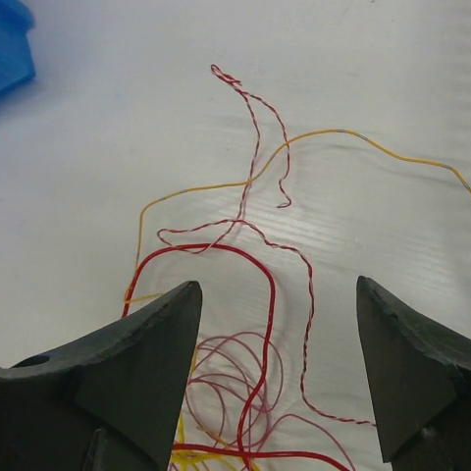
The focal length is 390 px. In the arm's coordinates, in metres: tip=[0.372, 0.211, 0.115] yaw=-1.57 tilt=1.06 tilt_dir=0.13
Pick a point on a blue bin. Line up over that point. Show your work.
Blue bin: at (5, 66)
Spot straight below the gripper: (317, 294)
Error right in the image ≈ -0.216 m
Error up in the image ≈ 0.162 m
Image right, in the arm's axes = (cos(yaw), sin(yaw)) = (cos(-1.57), sin(-1.57)) = (0.001, -1.000)
Image up, in the arm's axes = (-sin(yaw), cos(yaw)) = (1.000, 0.001)
Move = error right × image right + error up × image up = -0.216 × (0.001, -1.000) + 0.162 × (1.000, 0.001) = (0.162, 0.216) m
Target = tip + move = (0.372, 0.211) + (0.162, 0.216) = (0.534, 0.427) m
Distance to move = √(0.162² + 0.216²) = 0.270 m
Lined up already (within 0.02 m)? 0.270 ≥ 0.02, so no
